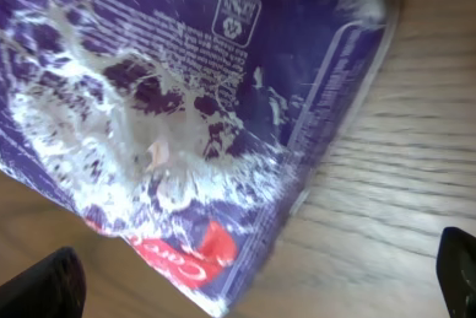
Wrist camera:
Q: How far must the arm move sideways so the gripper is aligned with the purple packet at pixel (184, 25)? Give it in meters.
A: 0.015m to the left
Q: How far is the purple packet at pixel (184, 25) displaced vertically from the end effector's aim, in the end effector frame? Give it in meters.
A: 0.054m up
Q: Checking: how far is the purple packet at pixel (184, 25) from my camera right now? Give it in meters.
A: Approximately 0.094m
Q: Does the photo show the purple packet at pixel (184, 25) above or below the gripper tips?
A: Above
